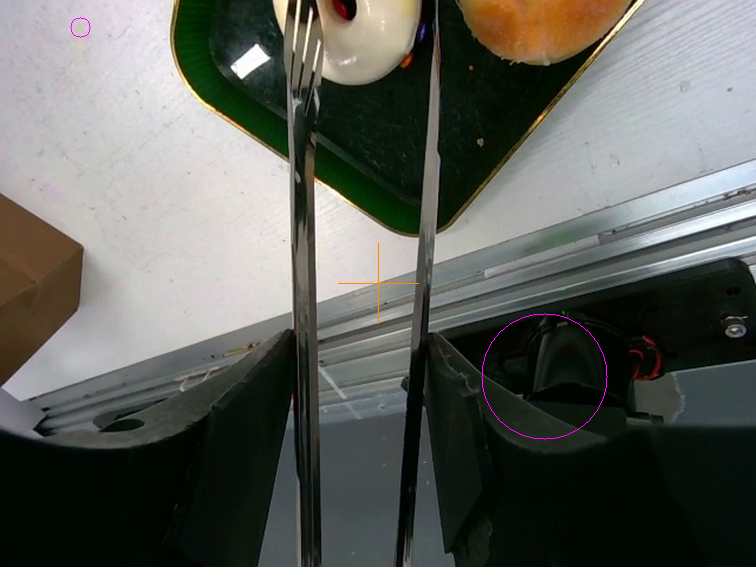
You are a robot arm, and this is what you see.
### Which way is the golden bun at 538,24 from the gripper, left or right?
right

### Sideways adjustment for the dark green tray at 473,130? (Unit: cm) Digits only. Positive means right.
5.6

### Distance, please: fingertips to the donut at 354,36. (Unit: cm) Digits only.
14.0

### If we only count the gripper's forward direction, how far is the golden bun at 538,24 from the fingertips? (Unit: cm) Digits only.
10.6

